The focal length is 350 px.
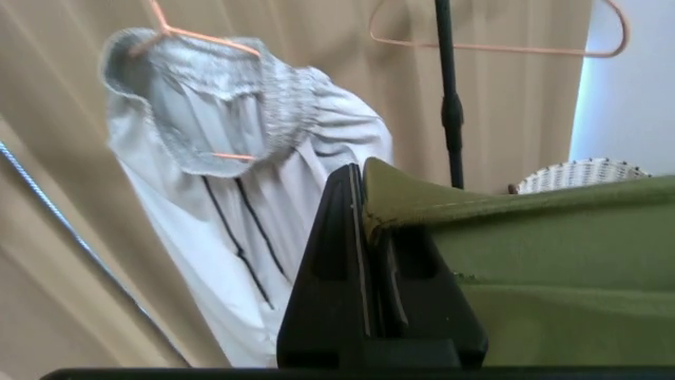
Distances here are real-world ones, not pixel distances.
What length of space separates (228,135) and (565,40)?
113.9 centimetres

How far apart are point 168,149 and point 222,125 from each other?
6.1 centimetres

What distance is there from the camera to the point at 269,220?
38.6 cm

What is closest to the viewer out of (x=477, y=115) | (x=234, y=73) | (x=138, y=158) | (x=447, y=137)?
(x=234, y=73)

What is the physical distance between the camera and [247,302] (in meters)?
0.523

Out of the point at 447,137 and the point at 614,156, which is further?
the point at 614,156

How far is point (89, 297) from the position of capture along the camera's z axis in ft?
2.168

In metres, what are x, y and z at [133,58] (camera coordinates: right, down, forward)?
(-0.208, -0.137, 0.360)

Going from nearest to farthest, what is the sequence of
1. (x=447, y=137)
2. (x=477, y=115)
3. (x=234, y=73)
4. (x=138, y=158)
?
(x=234, y=73)
(x=138, y=158)
(x=447, y=137)
(x=477, y=115)

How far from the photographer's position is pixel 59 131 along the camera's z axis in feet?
1.791

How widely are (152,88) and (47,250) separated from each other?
1.392 feet

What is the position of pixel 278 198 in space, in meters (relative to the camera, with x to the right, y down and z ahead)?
(-0.055, 0.009, 0.356)

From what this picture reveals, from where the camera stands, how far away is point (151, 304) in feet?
2.324

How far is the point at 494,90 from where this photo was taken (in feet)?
3.204

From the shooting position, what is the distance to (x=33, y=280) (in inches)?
25.08

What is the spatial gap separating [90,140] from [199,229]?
266mm

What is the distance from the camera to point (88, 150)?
22.67 inches

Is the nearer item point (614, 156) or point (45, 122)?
point (45, 122)

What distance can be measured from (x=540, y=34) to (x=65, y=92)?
115.1cm

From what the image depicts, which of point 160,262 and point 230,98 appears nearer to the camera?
point 230,98

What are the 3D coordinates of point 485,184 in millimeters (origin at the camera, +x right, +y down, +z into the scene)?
(496, -19, 1121)

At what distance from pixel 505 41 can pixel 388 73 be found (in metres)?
0.392

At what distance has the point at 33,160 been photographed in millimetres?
520
